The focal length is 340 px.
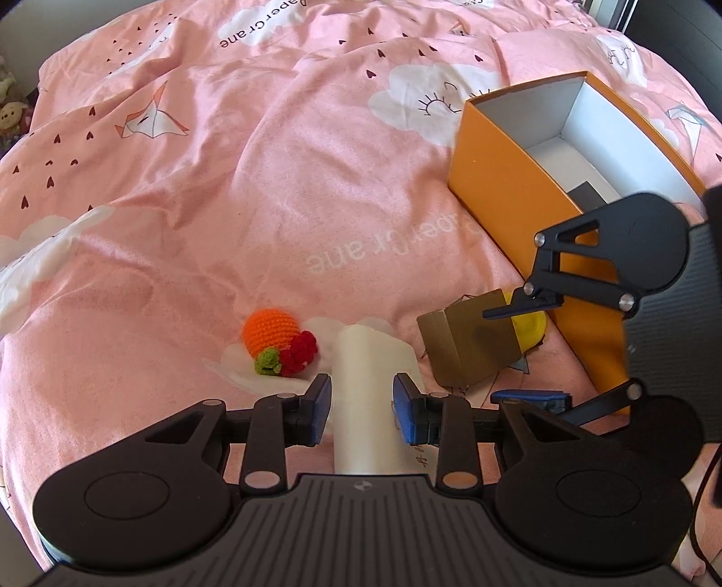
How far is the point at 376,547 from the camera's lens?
44 millimetres

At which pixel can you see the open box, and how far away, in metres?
[505,193], 0.243 metres

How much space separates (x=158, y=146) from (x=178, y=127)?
3.6cm

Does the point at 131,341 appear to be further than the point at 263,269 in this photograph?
No

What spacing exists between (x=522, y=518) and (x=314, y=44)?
0.555 meters

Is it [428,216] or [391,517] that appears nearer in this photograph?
[391,517]

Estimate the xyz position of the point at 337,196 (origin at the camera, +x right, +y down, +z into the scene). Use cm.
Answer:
(-2.0, -8.8, 27.1)

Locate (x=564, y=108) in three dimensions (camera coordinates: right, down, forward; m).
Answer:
(0.235, -0.223, 0.288)

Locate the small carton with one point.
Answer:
(469, 342)

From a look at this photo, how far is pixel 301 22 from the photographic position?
0.385 metres

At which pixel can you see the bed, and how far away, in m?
[189,216], 0.264 m

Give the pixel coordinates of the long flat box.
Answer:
(368, 384)

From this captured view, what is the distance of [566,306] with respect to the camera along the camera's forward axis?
238mm

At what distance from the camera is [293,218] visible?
0.261m

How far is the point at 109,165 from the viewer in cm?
25.4

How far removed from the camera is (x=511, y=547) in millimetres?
41

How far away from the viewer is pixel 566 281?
13.0 cm

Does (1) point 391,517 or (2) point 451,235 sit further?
(2) point 451,235

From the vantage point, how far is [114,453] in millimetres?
56

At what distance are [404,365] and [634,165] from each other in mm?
349

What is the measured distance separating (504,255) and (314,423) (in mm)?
250

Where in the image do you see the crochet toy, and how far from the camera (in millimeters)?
[277,339], 215 millimeters
